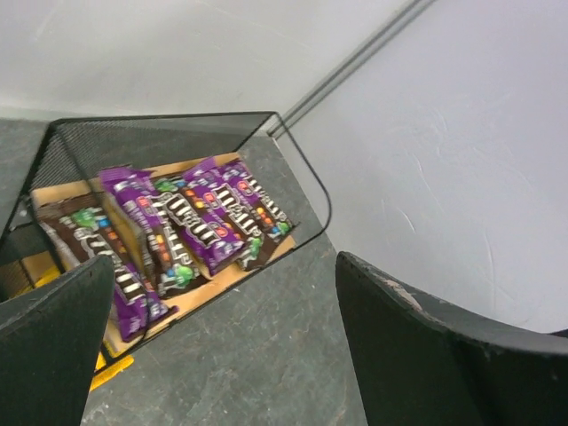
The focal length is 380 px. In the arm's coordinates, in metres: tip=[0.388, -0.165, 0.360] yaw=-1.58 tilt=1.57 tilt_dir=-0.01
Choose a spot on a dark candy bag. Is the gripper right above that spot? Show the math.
Dark candy bag: at (176, 277)
Going straight down, the gripper lands at: (18, 422)
Gap right in the image ≈ 0.062 m
Gap up in the image ≈ 0.093 m
Image right, in the arm's axes = (cos(yaw), sin(yaw)) = (cos(-1.58), sin(-1.58)) = (-0.009, -1.000)
Image up, in the arm's axes = (-sin(yaw), cos(yaw)) = (1.000, -0.009)
Move = gap right · image right + gap up · image up = 0.062 · (-0.009, -1.000) + 0.093 · (1.000, -0.009) = (0.092, -0.063) m
New position = tip + move = (0.388, -0.165) + (0.092, -0.063) = (0.480, -0.228) m
Length of the move = √(0.092² + (-0.063)²) = 0.112 m
Lined up (within 0.02 m)? 0.112 ≥ 0.02, so no
